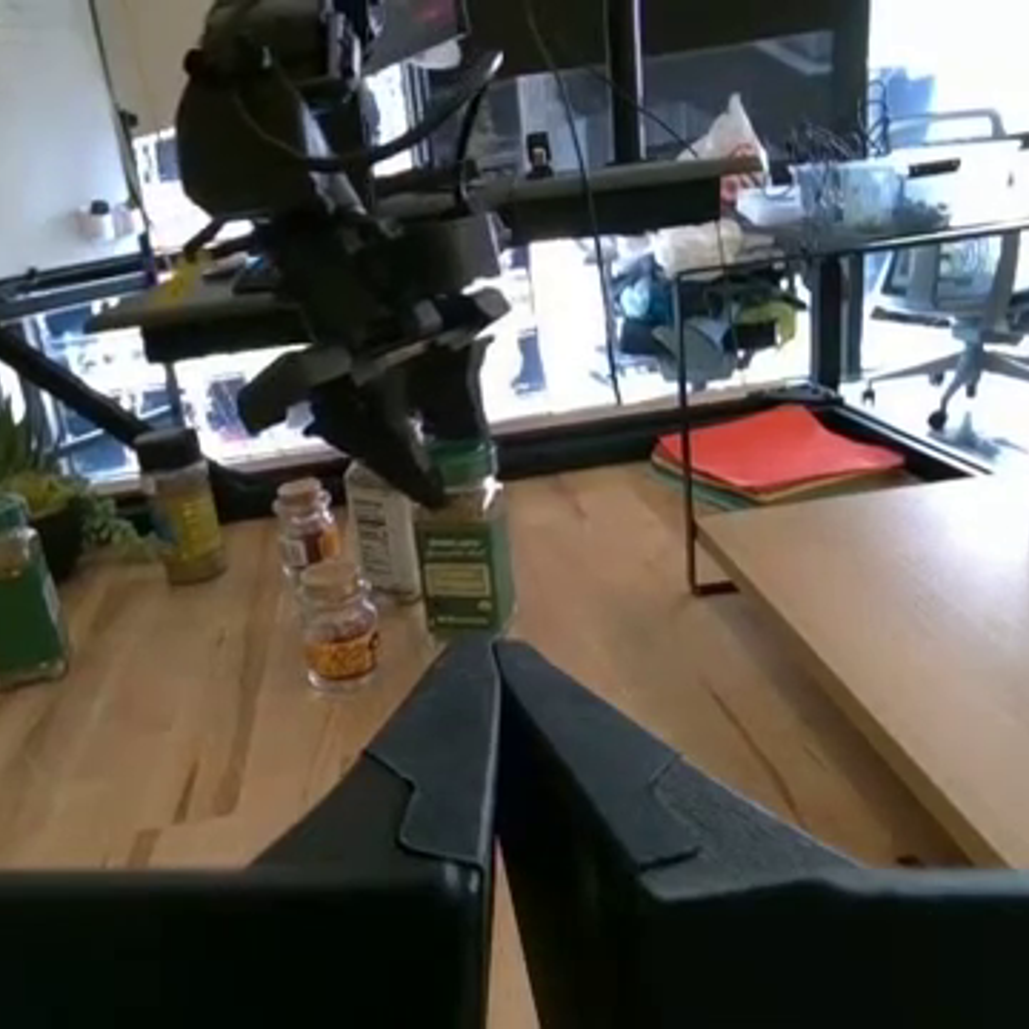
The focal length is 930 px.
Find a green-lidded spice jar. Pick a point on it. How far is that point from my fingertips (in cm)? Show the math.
Where the fingertips would meet: pixel (498, 683), depth ≈ 10.9 cm
Green-lidded spice jar: pixel (175, 473), depth ≈ 64.4 cm
Forward = object depth − fingertip depth = 64.4 − 10.9 = 53.5 cm
Right of the fingertips ≈ -17.2 cm
Down from the fingertips ≈ -5.4 cm
Distance = √(forward² + right² + down²) = √(53.5² + (-17.2)² + (-5.4)²) = 56.5 cm
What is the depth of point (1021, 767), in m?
0.29
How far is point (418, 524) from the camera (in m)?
0.49
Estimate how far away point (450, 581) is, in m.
0.50
